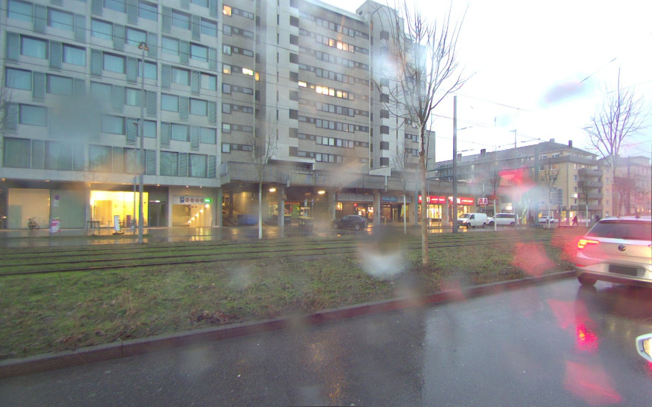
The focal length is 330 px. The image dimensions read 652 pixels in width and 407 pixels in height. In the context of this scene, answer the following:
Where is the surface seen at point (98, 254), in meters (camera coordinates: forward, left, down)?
(9.57, 6.58, 1.33)

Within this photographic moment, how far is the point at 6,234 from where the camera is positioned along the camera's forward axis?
912 inches

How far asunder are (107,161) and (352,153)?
3796cm

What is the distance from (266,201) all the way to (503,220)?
119 ft

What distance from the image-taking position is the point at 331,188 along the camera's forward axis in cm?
4396

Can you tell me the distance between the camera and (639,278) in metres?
5.71

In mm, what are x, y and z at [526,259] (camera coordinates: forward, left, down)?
(9130, -5412, 1400)

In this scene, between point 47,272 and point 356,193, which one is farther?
point 356,193

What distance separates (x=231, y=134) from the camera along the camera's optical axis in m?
48.6

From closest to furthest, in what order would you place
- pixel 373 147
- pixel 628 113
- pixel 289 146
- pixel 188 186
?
pixel 628 113 → pixel 188 186 → pixel 289 146 → pixel 373 147

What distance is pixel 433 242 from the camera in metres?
14.0

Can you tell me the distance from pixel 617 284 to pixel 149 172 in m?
35.7

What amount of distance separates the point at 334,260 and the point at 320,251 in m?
1.86

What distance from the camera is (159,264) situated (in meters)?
7.73

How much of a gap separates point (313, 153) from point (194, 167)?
22522mm

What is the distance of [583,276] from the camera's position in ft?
20.6

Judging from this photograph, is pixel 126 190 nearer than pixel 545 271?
No

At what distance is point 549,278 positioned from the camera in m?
6.96

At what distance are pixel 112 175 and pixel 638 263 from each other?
119 ft

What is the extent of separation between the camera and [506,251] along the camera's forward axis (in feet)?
35.9

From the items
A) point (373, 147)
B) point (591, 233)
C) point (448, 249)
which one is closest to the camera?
point (591, 233)

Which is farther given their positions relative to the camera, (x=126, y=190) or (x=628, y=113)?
(x=126, y=190)

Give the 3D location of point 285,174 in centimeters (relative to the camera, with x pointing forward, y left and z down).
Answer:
(3876, 505, -350)
